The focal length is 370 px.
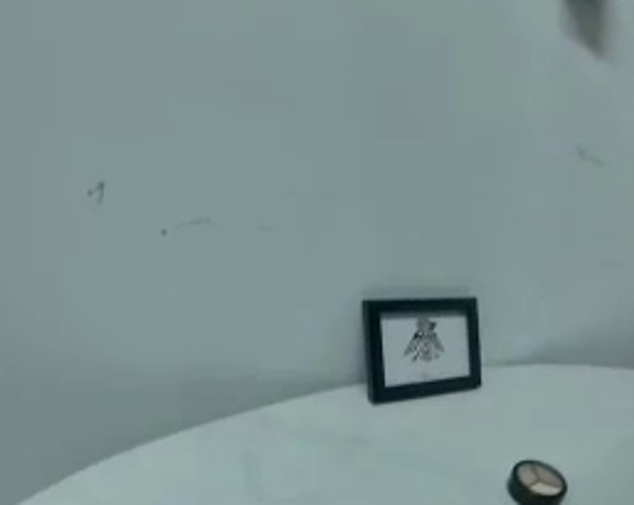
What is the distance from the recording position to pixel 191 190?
334 mm

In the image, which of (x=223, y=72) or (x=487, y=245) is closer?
(x=223, y=72)

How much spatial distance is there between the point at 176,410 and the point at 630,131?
745 millimetres

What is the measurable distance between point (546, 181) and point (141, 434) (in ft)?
1.90

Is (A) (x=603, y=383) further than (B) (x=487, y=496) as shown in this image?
Yes

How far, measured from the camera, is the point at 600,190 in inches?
19.11

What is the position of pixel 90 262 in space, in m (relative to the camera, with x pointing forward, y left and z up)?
(0.316, 0.205, -0.001)

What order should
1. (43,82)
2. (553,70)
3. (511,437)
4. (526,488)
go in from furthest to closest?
(553,70) > (511,437) > (43,82) > (526,488)

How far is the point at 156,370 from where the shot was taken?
34.8cm

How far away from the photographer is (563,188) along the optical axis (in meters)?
0.46

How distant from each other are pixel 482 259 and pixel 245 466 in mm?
358

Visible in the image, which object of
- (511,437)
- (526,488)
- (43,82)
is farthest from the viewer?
(511,437)

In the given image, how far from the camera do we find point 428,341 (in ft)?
1.35

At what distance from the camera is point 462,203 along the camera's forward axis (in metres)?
0.42

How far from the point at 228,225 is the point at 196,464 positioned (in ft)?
0.71

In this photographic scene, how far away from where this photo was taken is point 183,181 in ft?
1.08

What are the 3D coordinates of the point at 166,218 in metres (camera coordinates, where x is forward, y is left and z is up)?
(0.331, 0.134, 0.034)

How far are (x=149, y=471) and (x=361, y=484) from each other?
17.9 cm

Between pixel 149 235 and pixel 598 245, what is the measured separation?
613 millimetres

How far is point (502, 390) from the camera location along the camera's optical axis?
0.41 meters

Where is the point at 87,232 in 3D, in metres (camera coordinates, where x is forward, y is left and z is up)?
(0.312, 0.202, 0.025)

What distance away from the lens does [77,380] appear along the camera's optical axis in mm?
325

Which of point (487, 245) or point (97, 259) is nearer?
point (97, 259)
